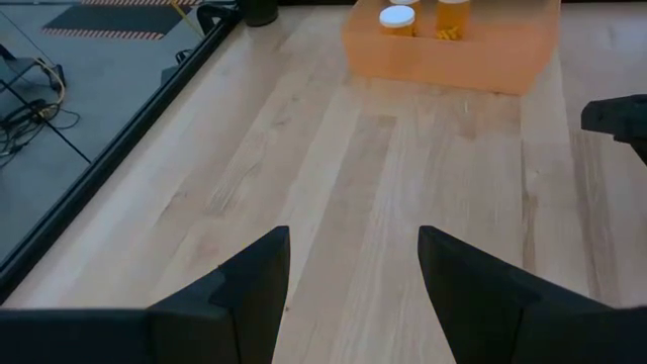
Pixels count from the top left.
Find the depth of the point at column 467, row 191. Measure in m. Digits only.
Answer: 0.331
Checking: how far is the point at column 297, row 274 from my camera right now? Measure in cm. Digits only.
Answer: 30.7
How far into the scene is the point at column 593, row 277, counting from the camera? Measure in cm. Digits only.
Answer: 26.4
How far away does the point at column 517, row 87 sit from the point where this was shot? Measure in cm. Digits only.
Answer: 38.9
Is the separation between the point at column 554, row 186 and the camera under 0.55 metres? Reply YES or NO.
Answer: YES
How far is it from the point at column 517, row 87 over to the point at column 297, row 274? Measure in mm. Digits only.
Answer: 335
